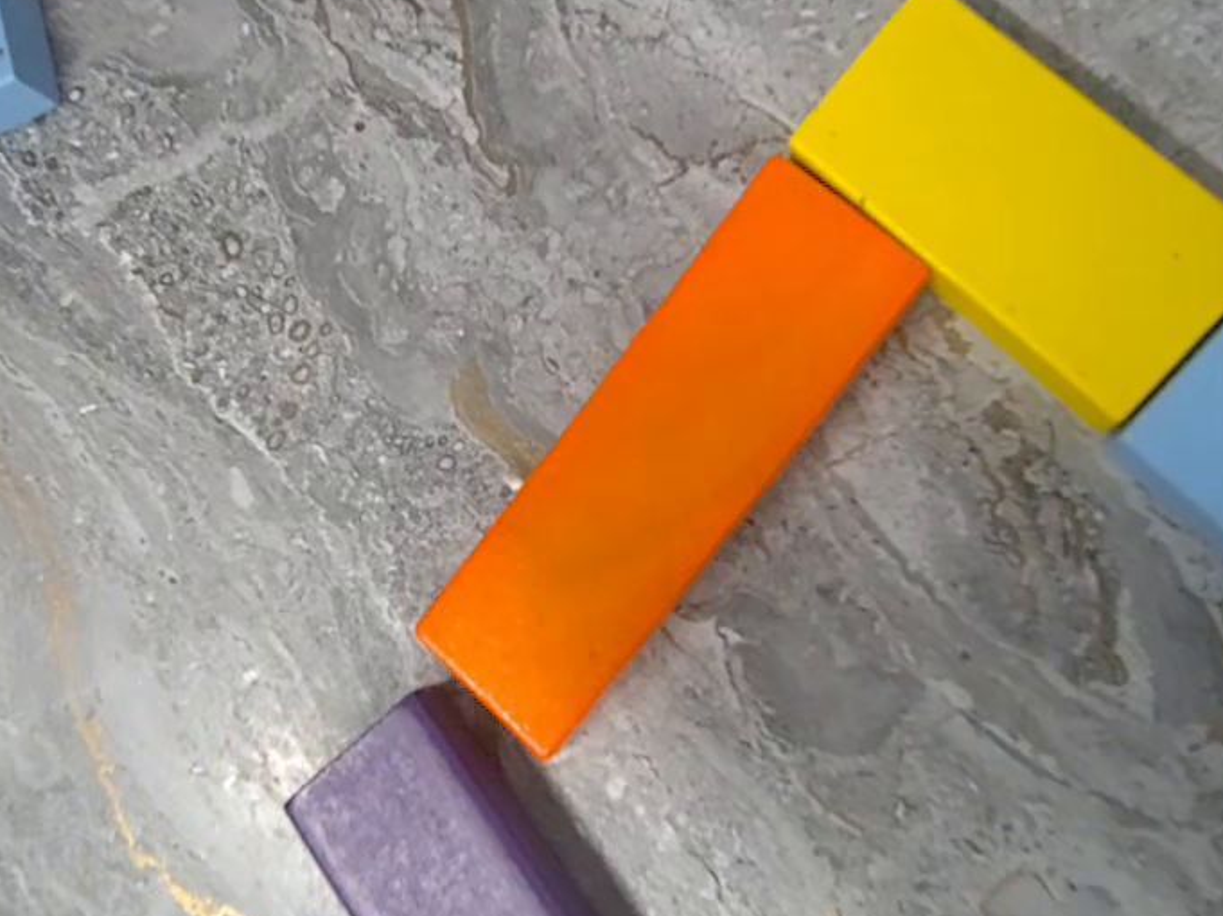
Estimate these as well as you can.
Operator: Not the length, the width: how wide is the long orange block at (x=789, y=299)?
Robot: around 1 in
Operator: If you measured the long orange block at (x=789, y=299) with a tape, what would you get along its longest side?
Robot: around 4 in
